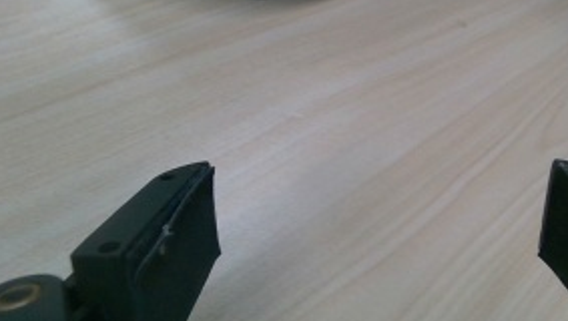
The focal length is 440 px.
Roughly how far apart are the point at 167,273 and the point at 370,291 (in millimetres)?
91

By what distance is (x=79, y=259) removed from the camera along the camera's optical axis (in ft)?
0.222

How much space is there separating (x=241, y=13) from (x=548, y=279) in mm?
175

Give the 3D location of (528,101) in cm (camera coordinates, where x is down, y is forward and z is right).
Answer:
(-3.2, 21.7, 13.0)

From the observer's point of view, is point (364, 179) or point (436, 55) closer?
point (364, 179)

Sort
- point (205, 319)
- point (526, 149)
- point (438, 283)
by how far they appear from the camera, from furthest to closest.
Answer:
point (526, 149)
point (438, 283)
point (205, 319)

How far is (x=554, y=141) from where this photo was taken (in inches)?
8.16

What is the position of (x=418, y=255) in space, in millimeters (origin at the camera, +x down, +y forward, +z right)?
(36, 160, 51)

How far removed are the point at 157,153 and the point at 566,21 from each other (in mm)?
270

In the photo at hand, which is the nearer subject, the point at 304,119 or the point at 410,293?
the point at 410,293

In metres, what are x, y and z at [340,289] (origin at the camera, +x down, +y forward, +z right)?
(0.044, 0.148, 0.020)

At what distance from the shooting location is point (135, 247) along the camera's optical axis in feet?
0.227

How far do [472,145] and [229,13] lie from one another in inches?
4.94

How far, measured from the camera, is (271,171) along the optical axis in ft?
0.538

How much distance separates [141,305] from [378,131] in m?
0.135

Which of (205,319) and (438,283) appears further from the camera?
(438,283)

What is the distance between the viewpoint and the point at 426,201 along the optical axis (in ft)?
0.567

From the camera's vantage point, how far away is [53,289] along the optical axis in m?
0.066

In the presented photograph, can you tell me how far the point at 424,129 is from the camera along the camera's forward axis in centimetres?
19.1

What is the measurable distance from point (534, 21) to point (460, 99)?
0.340ft

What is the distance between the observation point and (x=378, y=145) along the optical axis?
7.11 inches

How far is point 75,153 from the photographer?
0.151 meters

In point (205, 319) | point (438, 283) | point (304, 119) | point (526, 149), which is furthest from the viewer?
point (526, 149)
